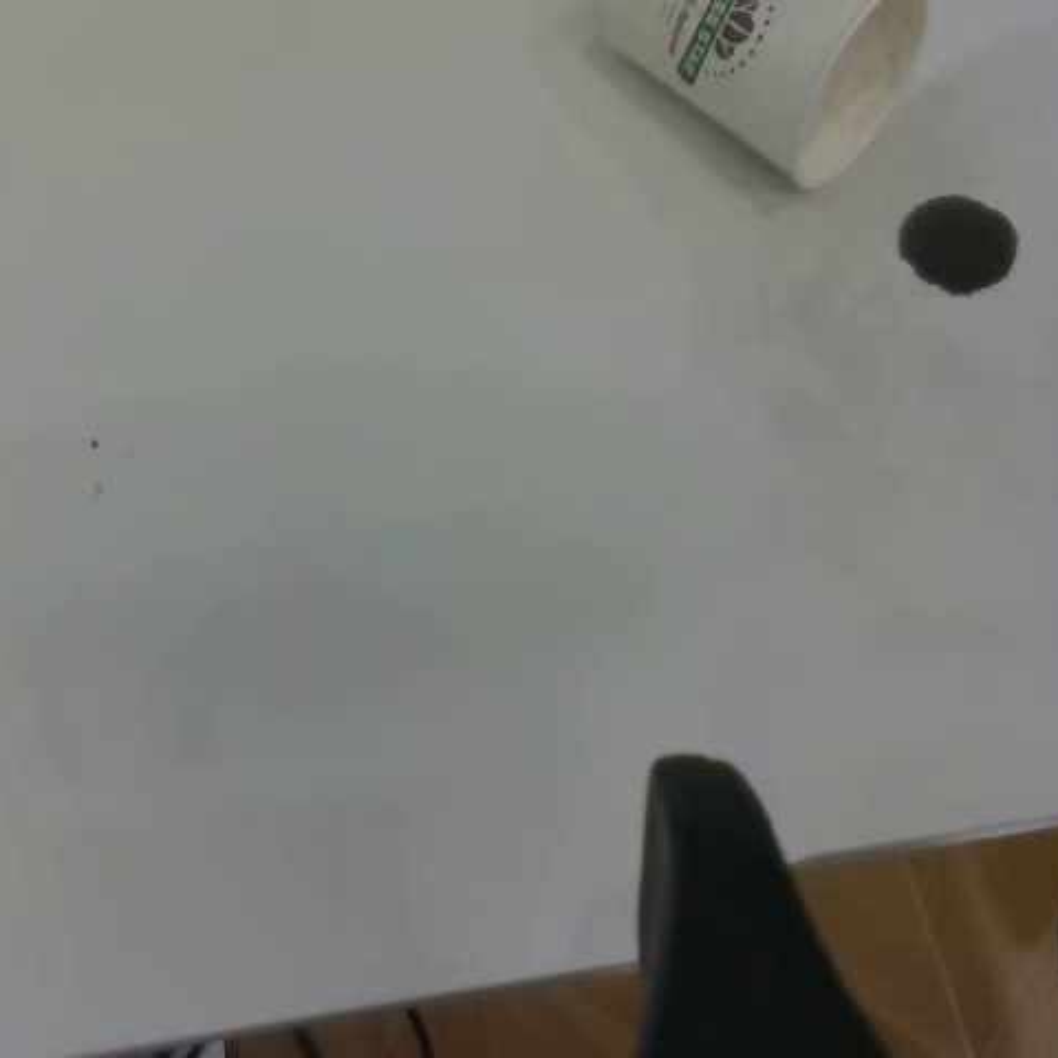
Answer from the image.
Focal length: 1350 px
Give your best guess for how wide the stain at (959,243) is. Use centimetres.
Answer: The stain at (959,243): about 4.8 centimetres.
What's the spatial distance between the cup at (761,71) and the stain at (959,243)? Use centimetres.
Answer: It comes to 11.9 centimetres.
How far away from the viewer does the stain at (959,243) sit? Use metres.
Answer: Close to 0.588 metres.
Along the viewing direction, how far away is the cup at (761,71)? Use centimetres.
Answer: Roughly 55.2 centimetres.
